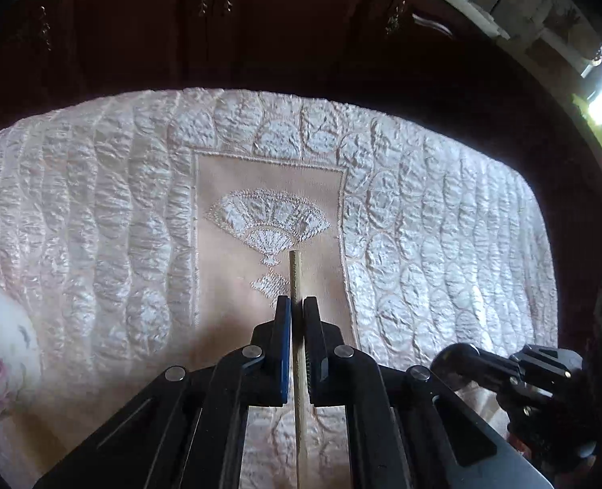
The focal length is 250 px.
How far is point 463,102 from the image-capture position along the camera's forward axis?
639 mm

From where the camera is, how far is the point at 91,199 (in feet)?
0.39

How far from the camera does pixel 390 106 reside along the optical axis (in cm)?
68.7

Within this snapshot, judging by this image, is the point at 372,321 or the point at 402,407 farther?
the point at 372,321

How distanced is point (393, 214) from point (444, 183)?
70 mm

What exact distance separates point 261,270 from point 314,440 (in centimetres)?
11.5

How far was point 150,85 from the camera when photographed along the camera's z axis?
1.455 ft

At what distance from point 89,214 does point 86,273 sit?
0.04 metres

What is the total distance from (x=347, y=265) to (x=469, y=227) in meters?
0.15

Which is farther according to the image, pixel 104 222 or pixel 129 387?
pixel 104 222

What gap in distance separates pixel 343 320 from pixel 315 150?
114 millimetres

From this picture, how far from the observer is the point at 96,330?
0.11m

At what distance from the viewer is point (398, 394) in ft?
0.21

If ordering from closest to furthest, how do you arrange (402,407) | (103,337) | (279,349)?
1. (402,407)
2. (279,349)
3. (103,337)

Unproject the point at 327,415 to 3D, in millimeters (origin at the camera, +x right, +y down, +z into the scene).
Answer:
(17, 106, 127)

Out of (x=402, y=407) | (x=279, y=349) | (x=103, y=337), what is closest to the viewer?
(x=402, y=407)

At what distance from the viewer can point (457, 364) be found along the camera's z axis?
13.3cm

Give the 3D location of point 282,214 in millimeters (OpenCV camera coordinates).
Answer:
(-12, -20, 161)

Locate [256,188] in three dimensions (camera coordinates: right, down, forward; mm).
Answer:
(-29, -36, 154)

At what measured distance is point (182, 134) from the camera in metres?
0.13

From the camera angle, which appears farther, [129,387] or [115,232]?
[115,232]

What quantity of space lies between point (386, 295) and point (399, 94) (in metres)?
0.75

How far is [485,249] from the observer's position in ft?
0.72
